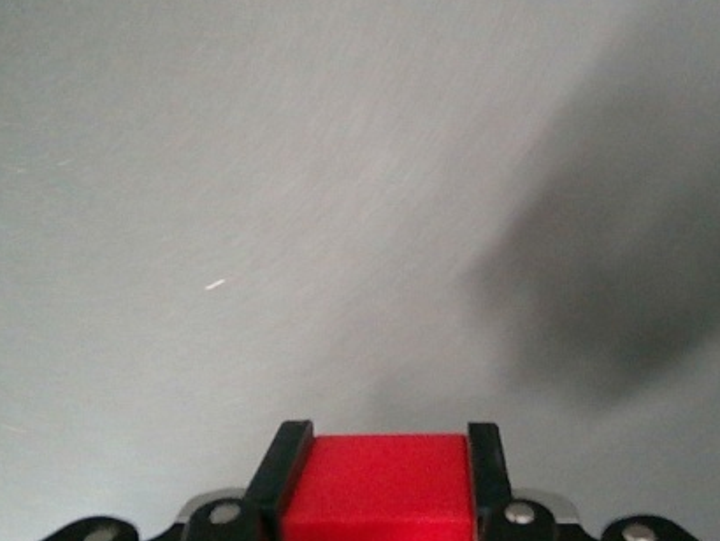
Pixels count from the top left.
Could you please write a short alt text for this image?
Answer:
A wrist-camera view of a red block between two black gripper fingers, against a plain grey surface.
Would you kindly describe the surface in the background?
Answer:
It is a plain, smooth-looking grey surface with a dark, blurry shadow on the right.
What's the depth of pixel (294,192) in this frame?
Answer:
roughly 20.1 centimeters
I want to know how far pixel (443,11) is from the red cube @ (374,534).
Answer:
roughly 11.8 centimeters
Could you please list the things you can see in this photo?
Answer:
A red block, black gripper jaws, a grey surface
